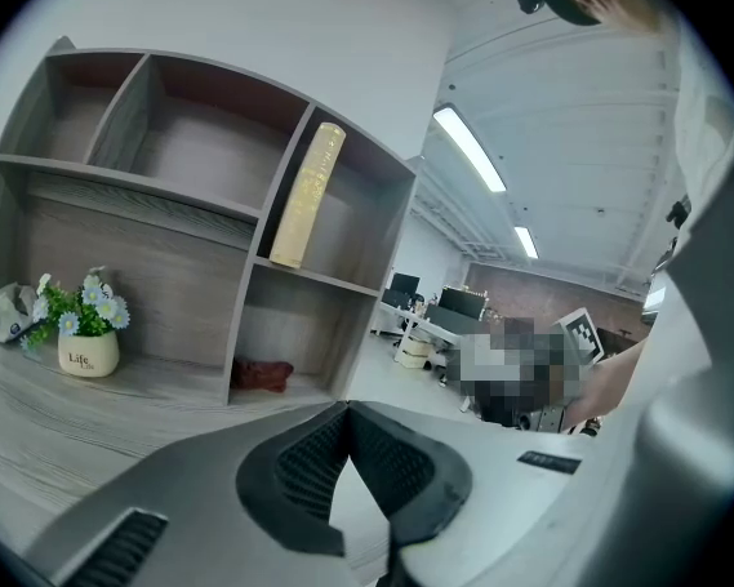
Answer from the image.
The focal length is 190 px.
the spot at (x=510, y=189) depth (from camera) = 223.8 cm
the book at (x=305, y=194) depth (from camera) = 24.8 cm
the spot at (x=332, y=219) → the book at (x=305, y=194) length = 20.5 cm
sensor-to-spot at (x=427, y=267) distance = 418.5 cm
